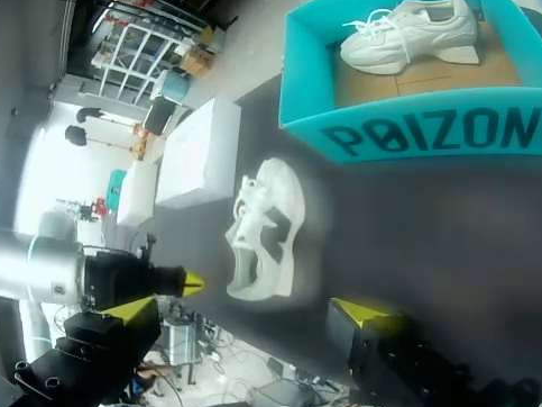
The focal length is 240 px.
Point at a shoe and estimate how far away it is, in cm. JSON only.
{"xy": [269, 207], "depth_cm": 43.8}
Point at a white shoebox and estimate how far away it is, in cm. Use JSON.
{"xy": [202, 146], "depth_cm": 62.9}
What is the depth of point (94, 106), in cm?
372.6
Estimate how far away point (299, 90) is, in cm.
34.5
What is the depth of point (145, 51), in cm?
316.3
